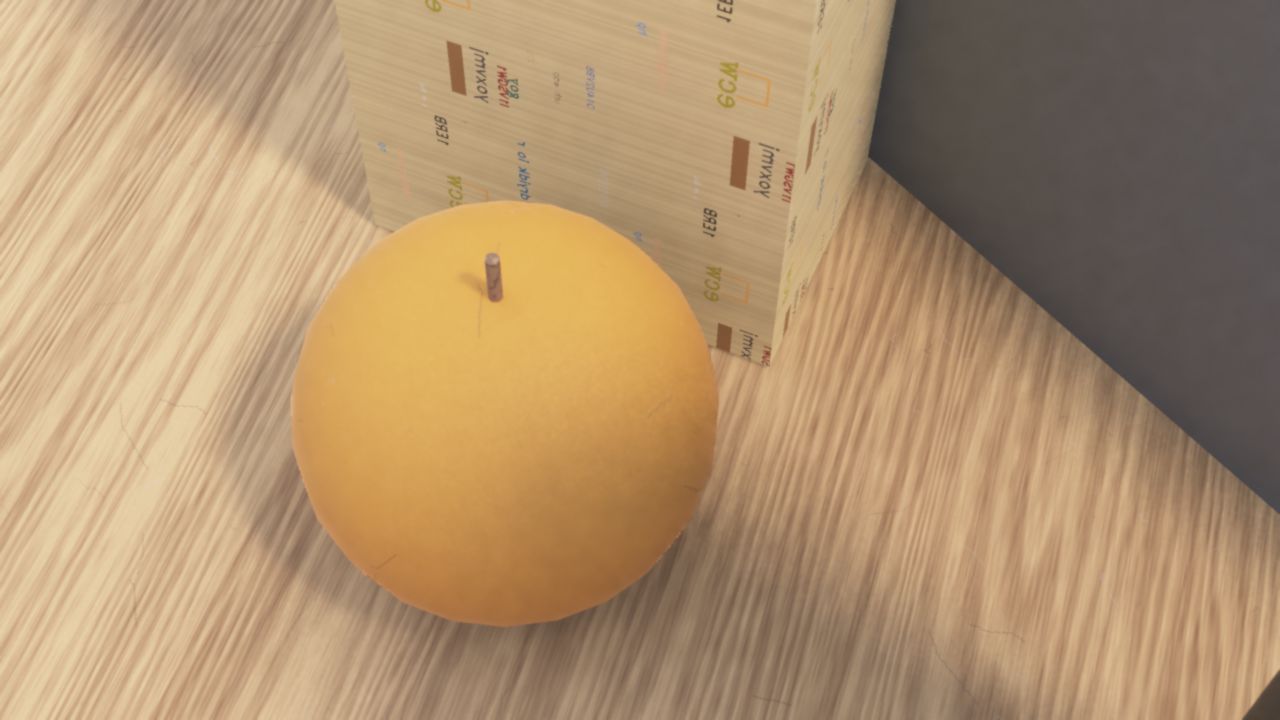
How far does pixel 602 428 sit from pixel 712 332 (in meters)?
0.08

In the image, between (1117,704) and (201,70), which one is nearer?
(1117,704)

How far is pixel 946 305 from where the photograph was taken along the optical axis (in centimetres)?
37.5

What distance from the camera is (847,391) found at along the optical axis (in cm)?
36.2

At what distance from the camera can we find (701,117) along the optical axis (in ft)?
1.02

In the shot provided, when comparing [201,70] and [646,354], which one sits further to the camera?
[201,70]

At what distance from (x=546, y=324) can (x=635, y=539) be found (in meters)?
0.04

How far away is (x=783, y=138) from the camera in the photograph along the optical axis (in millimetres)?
307

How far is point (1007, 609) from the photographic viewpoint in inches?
13.18

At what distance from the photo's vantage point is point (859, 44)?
33.2 centimetres

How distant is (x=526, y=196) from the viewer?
1.158ft

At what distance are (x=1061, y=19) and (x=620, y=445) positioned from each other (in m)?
0.12

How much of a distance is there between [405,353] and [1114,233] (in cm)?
14.5

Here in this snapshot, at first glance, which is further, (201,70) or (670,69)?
(201,70)

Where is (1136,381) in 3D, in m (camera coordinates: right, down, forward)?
(0.103, 0.004, 0.362)

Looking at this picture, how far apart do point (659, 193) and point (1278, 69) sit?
4.44 inches

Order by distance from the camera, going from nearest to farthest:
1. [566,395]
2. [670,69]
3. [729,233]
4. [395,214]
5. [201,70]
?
[566,395] < [670,69] < [729,233] < [395,214] < [201,70]

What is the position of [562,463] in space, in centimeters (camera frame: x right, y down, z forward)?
(-1.2, 1.7, 28.2)

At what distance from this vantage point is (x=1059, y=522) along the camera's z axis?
34.5cm

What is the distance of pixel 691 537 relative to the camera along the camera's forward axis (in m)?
0.34

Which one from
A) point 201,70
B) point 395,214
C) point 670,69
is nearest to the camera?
point 670,69

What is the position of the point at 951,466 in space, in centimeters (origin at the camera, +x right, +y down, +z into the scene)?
(6.3, 2.1, 35.2)
